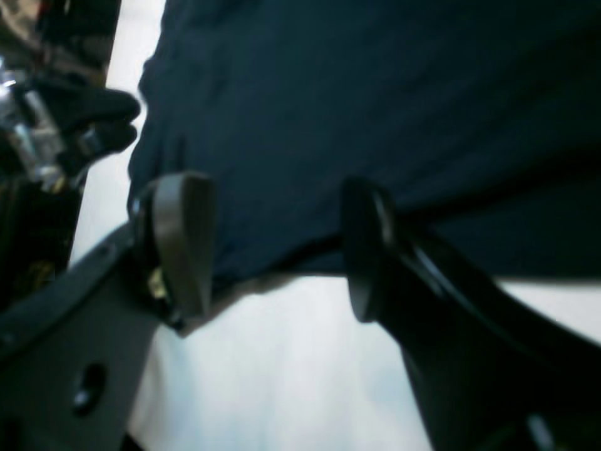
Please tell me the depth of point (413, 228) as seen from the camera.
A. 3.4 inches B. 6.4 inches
A
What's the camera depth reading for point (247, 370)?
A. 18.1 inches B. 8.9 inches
B
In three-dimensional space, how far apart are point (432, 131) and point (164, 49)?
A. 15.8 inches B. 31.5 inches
A
